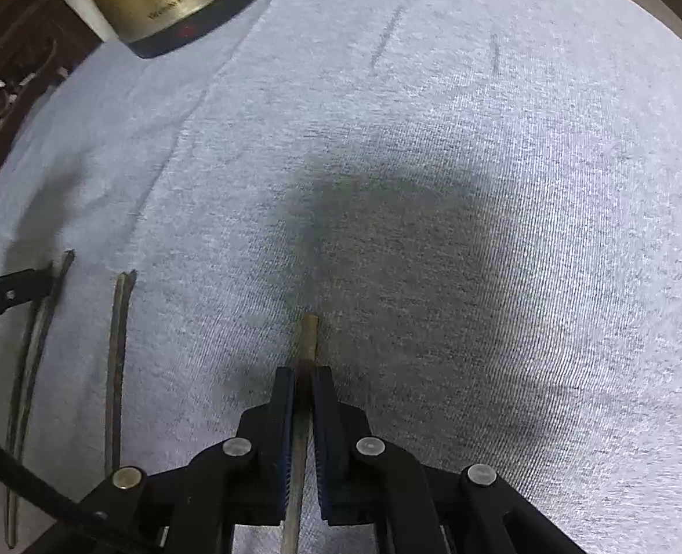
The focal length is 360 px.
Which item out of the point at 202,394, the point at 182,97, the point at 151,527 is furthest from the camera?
the point at 182,97

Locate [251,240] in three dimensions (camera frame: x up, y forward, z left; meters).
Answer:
(0.016, 0.157, 0.040)

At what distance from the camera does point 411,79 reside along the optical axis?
17.0cm

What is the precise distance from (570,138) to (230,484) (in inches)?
7.56

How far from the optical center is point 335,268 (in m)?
0.143

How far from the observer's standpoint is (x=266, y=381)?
0.134 meters

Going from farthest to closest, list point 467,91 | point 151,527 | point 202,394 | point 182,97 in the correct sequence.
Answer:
1. point 182,97
2. point 467,91
3. point 202,394
4. point 151,527

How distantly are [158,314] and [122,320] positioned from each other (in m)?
0.025

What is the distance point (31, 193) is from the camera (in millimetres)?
244

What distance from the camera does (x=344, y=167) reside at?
0.522 ft

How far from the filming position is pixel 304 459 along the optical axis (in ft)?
0.396

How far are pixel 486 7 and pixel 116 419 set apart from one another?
341mm

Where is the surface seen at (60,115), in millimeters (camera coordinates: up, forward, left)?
(197, 290, 323)

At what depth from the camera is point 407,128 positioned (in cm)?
15.8

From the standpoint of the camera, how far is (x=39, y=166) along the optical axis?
0.258 m

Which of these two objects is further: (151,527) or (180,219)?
(180,219)

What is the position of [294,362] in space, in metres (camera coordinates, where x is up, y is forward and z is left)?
(-0.033, 0.134, 0.017)

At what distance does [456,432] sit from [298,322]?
7.3 cm

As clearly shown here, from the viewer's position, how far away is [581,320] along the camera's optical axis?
114mm

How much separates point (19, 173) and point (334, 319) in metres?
0.418

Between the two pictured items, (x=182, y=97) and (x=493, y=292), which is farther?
(x=182, y=97)

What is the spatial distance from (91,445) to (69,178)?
0.712 ft

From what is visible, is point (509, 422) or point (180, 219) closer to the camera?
point (509, 422)
